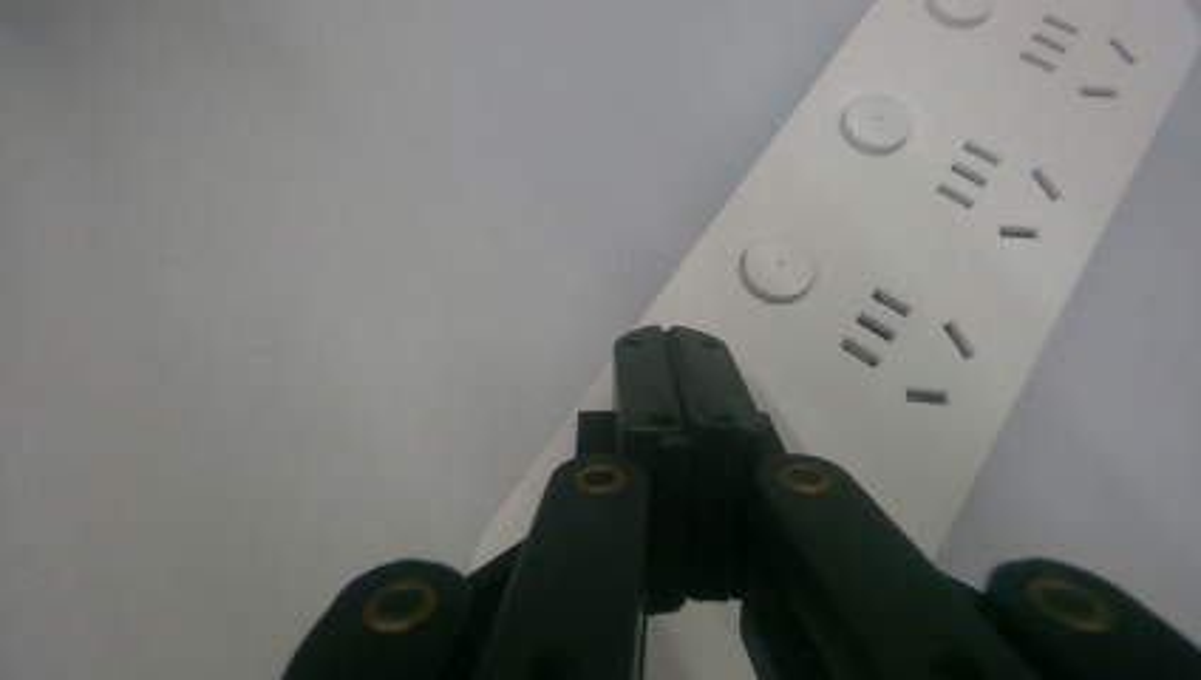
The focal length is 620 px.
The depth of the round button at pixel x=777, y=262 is five inches.
